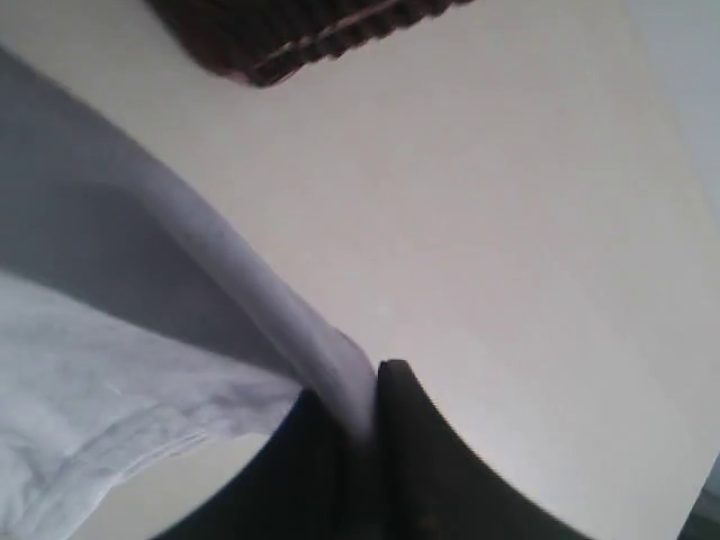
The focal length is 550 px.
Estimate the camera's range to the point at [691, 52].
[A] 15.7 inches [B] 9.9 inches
[A]
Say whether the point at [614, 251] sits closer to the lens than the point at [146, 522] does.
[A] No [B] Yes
[A]
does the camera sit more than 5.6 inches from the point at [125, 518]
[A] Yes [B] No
[A]
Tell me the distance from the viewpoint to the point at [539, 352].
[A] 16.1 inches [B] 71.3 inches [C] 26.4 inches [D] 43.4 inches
[A]
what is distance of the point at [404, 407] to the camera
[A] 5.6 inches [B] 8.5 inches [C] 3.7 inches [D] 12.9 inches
[C]
